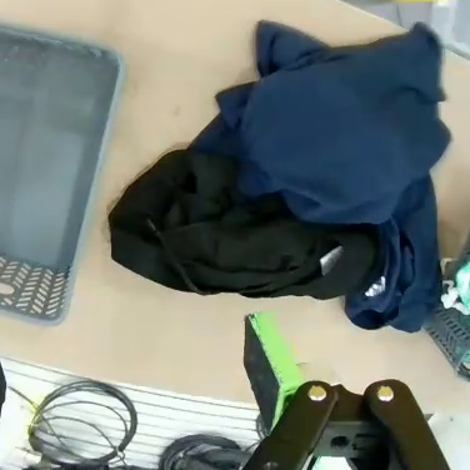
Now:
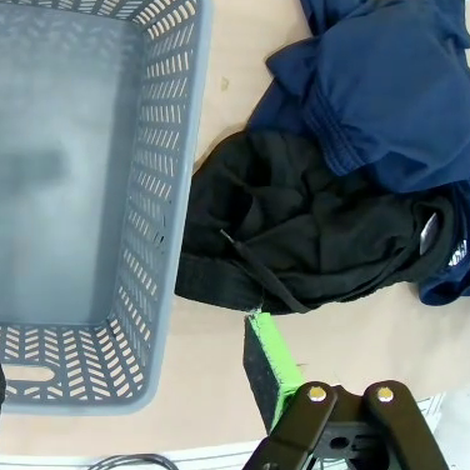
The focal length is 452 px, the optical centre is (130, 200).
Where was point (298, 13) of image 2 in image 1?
[252, 59]
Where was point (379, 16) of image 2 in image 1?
[310, 71]
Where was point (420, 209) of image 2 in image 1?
[322, 239]
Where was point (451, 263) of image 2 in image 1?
[368, 293]
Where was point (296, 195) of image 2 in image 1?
[213, 205]
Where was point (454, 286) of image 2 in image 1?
[382, 316]
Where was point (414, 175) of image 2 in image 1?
[314, 209]
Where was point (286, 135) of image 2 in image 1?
[215, 158]
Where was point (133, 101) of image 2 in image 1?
[103, 117]
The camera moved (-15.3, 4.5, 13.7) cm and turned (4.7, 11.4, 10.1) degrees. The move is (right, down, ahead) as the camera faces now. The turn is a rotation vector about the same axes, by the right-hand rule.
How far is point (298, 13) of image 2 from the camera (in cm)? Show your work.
Same point in image 1: (252, 59)
Lens distortion: too large to triangulate
Depth by eye ≈ 40.3 cm
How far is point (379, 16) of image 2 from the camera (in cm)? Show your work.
Same point in image 1: (310, 71)
Lens distortion: too large to triangulate
Depth by eye ≈ 35.1 cm
